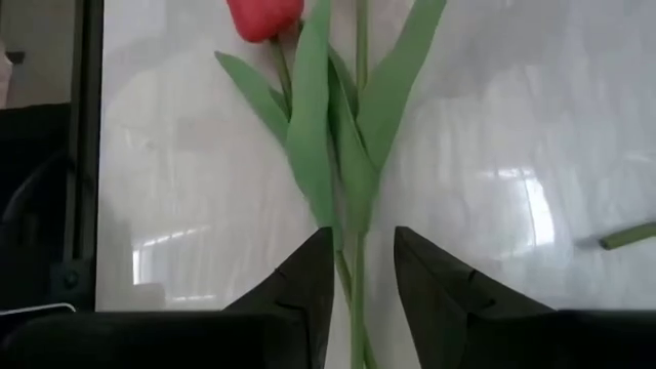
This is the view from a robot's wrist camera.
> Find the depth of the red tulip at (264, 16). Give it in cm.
13.5 cm
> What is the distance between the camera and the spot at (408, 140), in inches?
5.2 in
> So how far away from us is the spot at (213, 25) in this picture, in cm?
16.5 cm
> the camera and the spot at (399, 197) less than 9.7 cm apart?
no
